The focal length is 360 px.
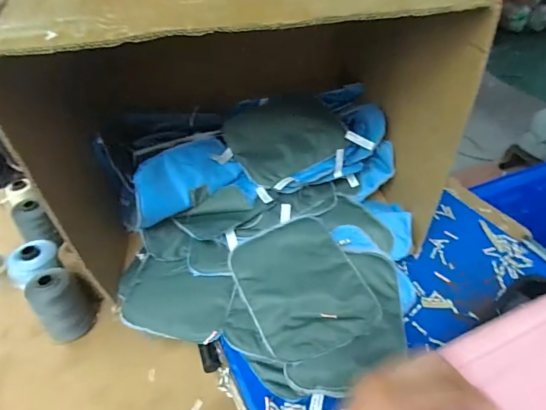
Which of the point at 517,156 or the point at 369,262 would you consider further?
the point at 517,156

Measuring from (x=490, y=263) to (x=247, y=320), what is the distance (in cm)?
44.5

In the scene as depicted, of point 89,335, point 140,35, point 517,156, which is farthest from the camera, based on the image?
point 517,156

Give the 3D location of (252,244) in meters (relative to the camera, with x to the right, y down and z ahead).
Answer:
(-0.034, 0.066, 0.611)

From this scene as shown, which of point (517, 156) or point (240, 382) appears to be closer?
point (240, 382)

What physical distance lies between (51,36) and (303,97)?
541 millimetres

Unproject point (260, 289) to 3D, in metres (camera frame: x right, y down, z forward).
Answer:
(-0.020, 0.131, 0.567)

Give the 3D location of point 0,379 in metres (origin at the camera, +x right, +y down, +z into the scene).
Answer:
(-0.393, 0.252, 0.532)

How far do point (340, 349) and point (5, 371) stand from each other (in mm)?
488

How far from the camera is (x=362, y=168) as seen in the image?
706mm

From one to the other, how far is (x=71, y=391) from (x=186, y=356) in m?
0.16

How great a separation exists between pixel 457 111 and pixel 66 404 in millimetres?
673

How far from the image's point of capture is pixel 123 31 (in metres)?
0.34

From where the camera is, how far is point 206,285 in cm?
60.0

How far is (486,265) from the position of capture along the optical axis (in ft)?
2.09

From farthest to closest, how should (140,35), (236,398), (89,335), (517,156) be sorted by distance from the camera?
(517,156) > (89,335) > (236,398) > (140,35)

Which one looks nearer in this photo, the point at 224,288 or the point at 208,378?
the point at 208,378

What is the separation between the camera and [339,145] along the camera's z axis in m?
0.72

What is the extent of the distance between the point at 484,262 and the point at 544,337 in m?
0.26

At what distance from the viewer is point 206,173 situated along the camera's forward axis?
2.129 ft

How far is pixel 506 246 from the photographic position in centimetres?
66.4

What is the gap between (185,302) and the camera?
1.950 feet

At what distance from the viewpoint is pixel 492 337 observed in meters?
0.41
